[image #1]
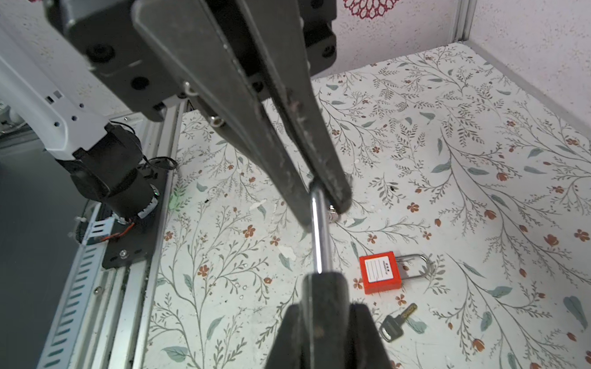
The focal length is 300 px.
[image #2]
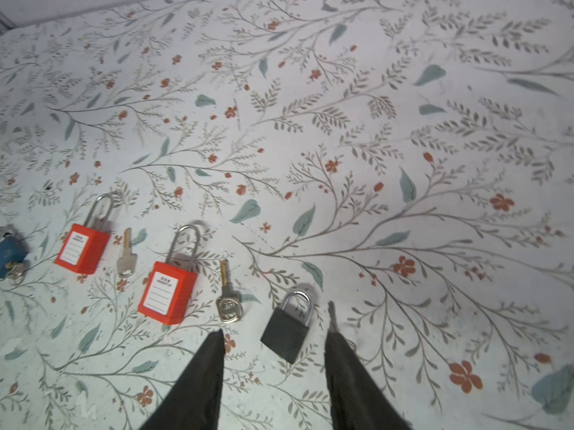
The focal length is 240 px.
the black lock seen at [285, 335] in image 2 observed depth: 196 millimetres.
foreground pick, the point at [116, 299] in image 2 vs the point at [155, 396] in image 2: The point at [155, 396] in image 2.
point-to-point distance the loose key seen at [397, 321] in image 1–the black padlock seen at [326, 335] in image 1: 310 millimetres.
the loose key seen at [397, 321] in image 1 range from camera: 352 millimetres.
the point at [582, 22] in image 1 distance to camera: 429 millimetres.
